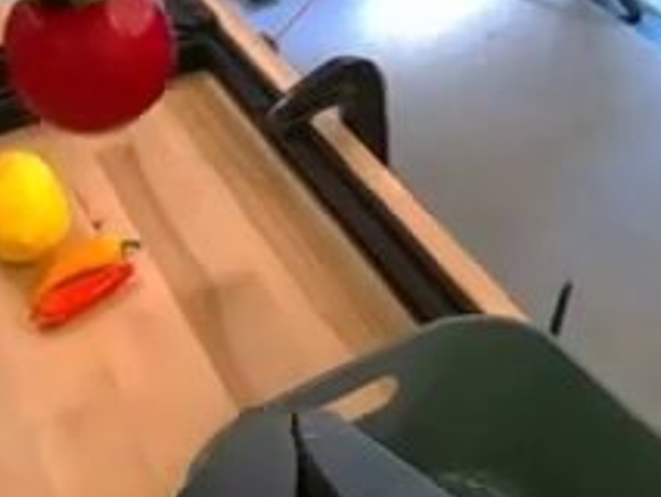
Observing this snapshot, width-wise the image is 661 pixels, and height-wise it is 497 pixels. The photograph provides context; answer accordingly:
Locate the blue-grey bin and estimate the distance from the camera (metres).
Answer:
(560, 492), 0.381 metres

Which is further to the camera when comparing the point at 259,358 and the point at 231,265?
the point at 231,265

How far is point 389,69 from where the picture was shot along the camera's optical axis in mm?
2316

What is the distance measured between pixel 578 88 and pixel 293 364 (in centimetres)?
188.0

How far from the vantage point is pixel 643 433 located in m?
0.337

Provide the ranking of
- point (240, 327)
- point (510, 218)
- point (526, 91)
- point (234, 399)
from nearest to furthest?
point (234, 399) → point (240, 327) → point (510, 218) → point (526, 91)

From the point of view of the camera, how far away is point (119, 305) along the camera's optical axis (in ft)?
1.636

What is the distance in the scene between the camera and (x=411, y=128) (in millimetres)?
2139

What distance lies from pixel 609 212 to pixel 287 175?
56.92 inches

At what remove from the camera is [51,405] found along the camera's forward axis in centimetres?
45.1

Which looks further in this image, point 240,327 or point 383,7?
point 383,7

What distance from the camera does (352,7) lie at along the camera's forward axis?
2529mm

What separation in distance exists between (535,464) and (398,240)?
156 mm

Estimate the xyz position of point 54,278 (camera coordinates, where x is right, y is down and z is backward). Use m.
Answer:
(-0.142, 0.015, -0.502)

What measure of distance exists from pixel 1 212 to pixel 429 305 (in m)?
0.220

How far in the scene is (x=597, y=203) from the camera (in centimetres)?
193.2

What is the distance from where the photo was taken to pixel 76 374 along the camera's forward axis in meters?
0.465

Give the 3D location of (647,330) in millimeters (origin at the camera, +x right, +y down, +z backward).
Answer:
(503, 134, -1694)
